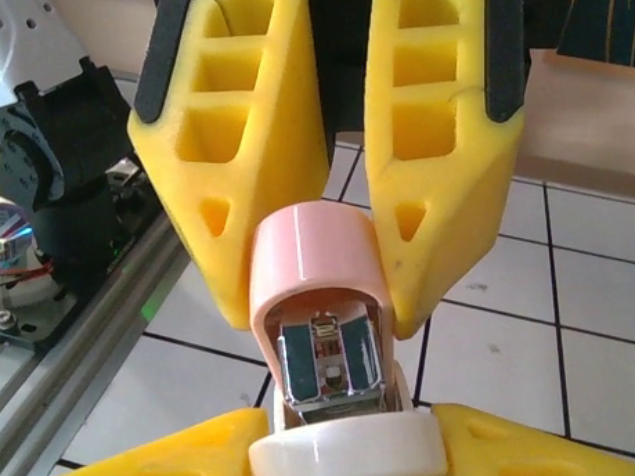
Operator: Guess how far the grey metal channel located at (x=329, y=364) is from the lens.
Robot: Its depth is about 8.0 cm.
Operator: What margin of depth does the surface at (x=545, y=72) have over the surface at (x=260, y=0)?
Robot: My estimate is 47.9 cm.
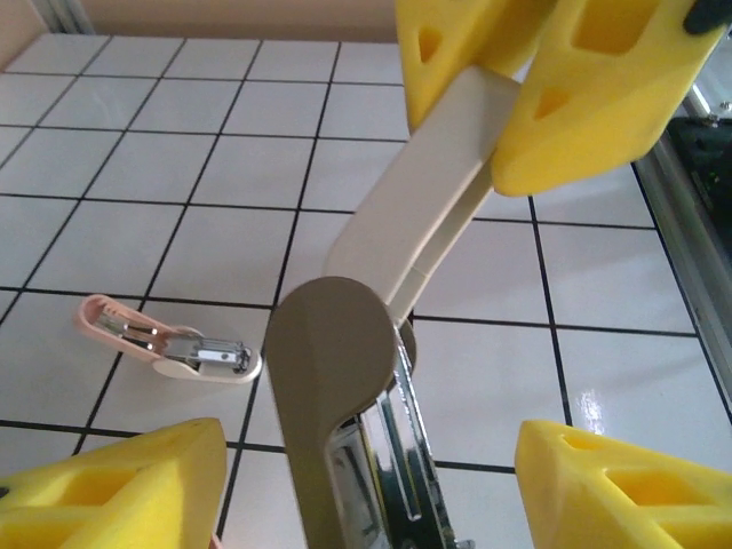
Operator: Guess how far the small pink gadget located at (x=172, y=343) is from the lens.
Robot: Its depth is about 29.1 cm.
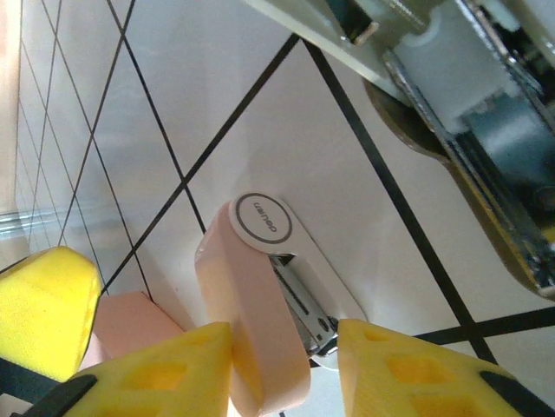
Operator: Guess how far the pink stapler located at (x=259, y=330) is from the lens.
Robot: Its depth is about 9.0 cm.
